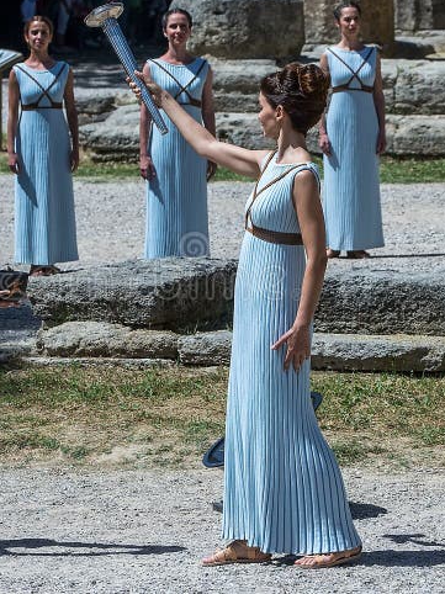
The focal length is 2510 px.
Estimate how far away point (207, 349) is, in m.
13.509
